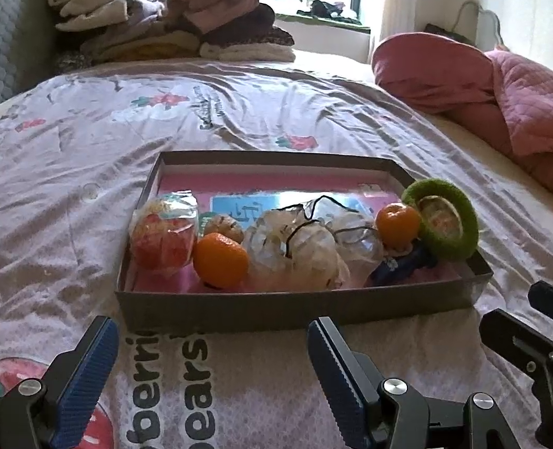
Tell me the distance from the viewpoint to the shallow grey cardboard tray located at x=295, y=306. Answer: Approximately 20.3 centimetres.
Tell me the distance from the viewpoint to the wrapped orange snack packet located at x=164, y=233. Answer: Approximately 21.0 centimetres.
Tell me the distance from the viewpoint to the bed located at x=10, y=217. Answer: Approximately 25.6 centimetres.
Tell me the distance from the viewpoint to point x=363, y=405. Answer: Approximately 7.2 centimetres.
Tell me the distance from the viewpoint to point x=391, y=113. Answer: Approximately 70.0 centimetres.
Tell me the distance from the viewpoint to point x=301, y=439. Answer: Approximately 15.1 centimetres.
